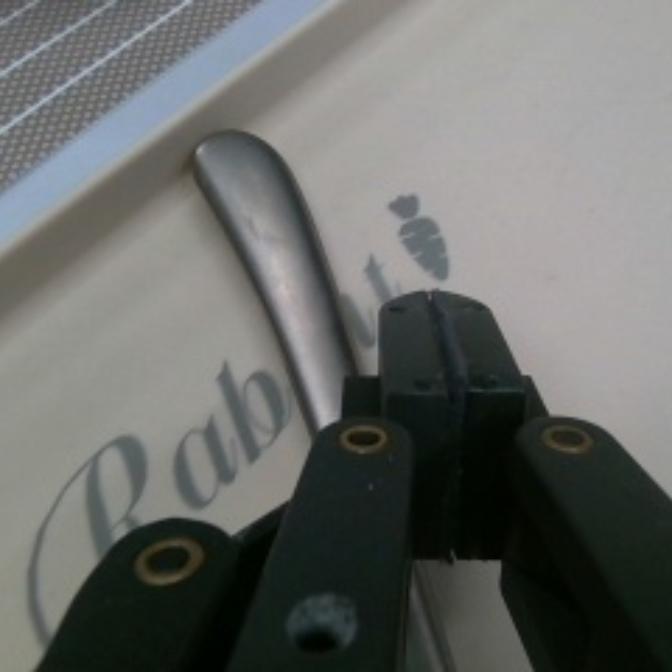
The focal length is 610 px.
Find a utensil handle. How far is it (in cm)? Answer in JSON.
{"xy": [267, 239], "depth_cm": 10.3}
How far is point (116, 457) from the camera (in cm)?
10.6
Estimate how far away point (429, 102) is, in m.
0.136
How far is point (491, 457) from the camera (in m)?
0.079
